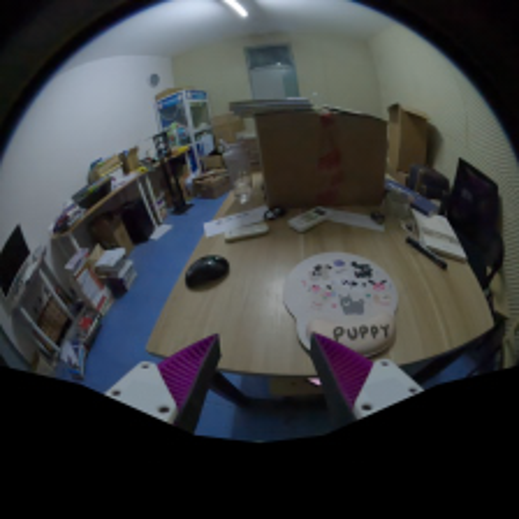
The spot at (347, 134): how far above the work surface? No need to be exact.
24 cm
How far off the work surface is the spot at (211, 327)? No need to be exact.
0 cm
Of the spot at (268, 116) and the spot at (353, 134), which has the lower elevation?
The spot at (353, 134)
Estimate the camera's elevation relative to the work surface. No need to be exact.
30 cm
